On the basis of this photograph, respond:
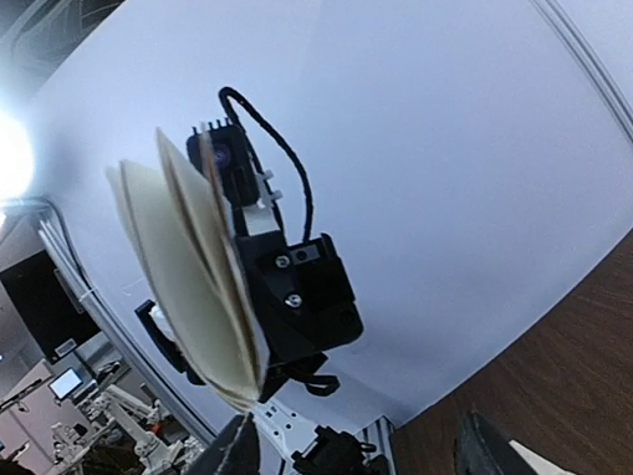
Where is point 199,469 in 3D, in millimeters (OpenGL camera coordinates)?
(-23, -44, -71)

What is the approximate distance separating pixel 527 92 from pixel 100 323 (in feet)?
2.94

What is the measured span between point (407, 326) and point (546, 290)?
267 millimetres

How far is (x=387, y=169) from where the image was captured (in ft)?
2.23

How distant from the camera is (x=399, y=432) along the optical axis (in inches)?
25.97

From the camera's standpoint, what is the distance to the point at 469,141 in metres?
0.67

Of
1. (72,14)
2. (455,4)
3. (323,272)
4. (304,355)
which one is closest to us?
(304,355)

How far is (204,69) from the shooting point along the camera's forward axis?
67.3 cm

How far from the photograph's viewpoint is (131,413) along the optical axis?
1.23 metres

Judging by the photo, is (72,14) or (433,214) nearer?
(433,214)

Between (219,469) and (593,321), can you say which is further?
(593,321)

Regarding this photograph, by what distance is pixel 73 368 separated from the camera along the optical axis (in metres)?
3.77

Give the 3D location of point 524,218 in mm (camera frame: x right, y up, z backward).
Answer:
(362, 31, -677)

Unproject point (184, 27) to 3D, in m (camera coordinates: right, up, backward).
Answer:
(-0.242, 0.368, -0.666)

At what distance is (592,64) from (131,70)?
2.813 feet

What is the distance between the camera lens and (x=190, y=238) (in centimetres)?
9.0

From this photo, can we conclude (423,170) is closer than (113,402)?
Yes

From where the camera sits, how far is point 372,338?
705 millimetres

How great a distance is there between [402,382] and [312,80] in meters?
0.54

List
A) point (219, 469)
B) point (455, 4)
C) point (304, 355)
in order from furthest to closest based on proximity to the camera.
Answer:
1. point (455, 4)
2. point (304, 355)
3. point (219, 469)

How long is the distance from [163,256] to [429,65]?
68.0 cm

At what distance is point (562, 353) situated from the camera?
52.0 cm

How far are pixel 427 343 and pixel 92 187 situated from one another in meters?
0.66
